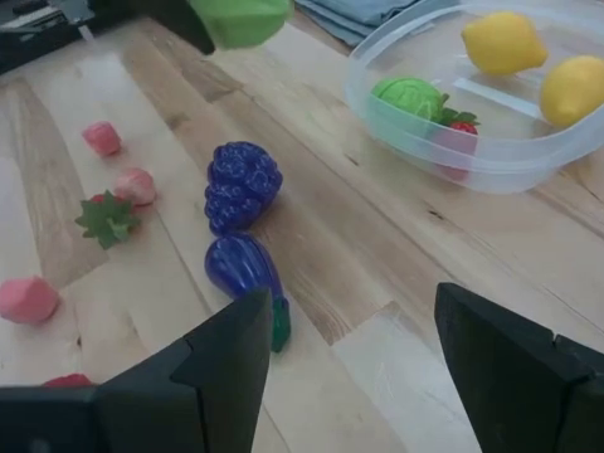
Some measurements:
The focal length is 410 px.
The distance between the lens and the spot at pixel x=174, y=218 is 12.0 inches.
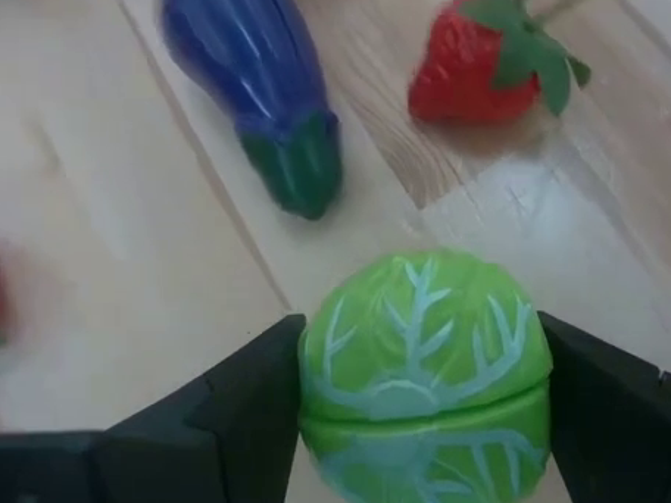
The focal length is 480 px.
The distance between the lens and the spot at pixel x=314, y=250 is 5.3 inches.
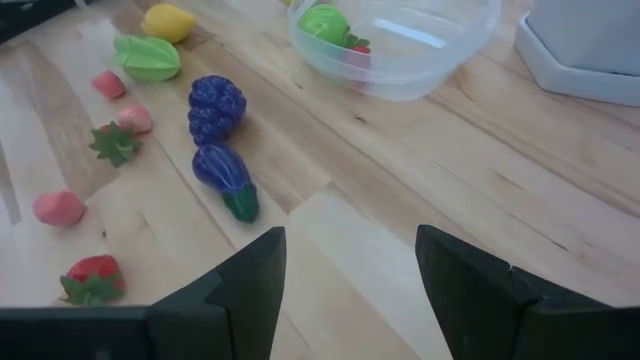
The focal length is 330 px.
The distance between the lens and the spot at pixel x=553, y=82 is 10.0 inches.
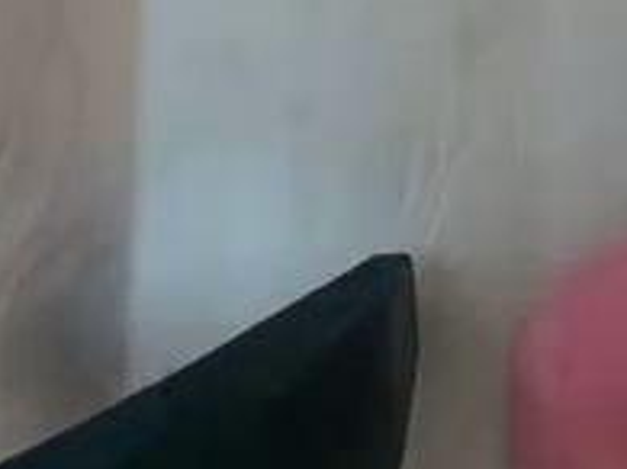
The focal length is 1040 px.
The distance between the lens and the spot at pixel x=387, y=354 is 3.8 inches.
